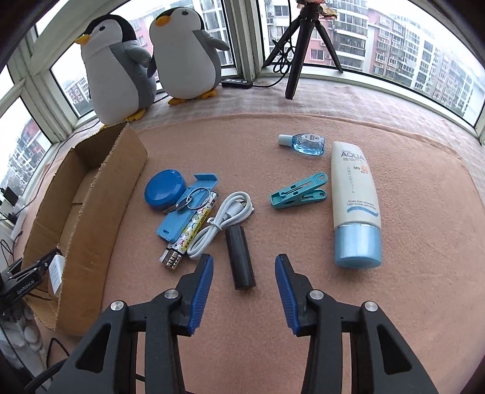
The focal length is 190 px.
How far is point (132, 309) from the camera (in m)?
0.066
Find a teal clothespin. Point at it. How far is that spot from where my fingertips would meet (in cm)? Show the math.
Where the fingertips would meet: pixel (245, 262), depth: about 12.9 cm
Teal clothespin: pixel (305, 192), depth: about 15.9 cm
Ahead = object depth - fingertip depth = 15.9 - 12.9 = 3.0 cm
Right of the fingertips: about 5.4 cm
Down from the fingertips: about -5.3 cm
Total distance = sqrt(ahead^2 + right^2 + down^2) = sqrt(3.0^2 + 5.4^2 + (-5.3)^2) = 8.1 cm
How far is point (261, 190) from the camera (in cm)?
18.8
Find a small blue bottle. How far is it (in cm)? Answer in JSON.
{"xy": [309, 144], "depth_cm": 19.5}
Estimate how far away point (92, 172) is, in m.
0.252
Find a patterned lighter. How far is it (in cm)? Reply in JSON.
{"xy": [174, 252], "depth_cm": 15.2}
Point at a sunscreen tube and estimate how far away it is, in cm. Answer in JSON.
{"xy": [357, 248], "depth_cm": 11.8}
